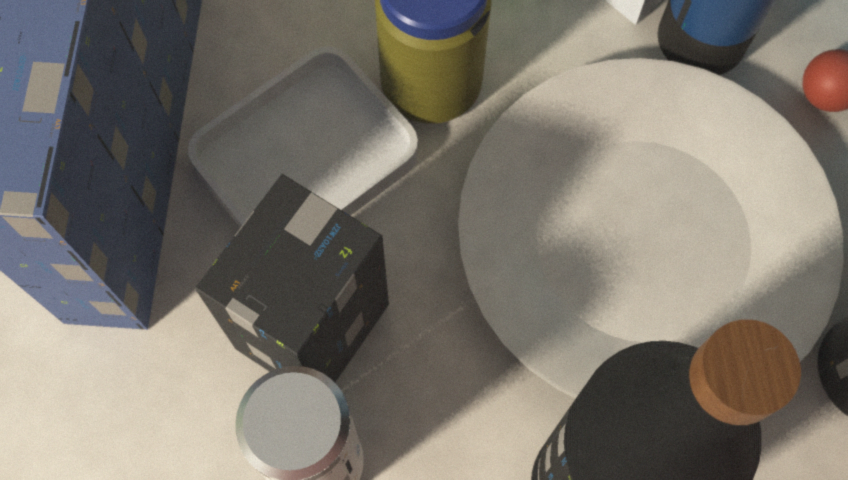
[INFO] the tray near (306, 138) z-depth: 0.678 m
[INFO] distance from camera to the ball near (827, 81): 0.658 m
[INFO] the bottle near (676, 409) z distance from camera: 0.360 m
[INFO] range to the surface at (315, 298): 0.515 m
